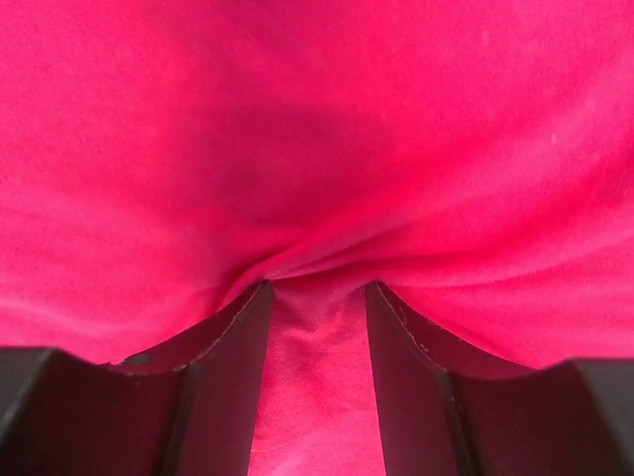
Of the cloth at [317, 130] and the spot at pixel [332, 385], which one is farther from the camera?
The spot at pixel [332, 385] is further away.
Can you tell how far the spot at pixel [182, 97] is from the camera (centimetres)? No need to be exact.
Its depth is about 12 centimetres.
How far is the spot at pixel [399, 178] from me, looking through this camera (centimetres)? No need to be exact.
It's about 14 centimetres away.
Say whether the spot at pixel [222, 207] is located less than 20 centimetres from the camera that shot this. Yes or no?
Yes.
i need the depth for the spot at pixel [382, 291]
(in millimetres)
Approximately 131 millimetres.
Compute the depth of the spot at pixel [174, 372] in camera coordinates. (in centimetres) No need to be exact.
Roughly 6 centimetres from the viewpoint.
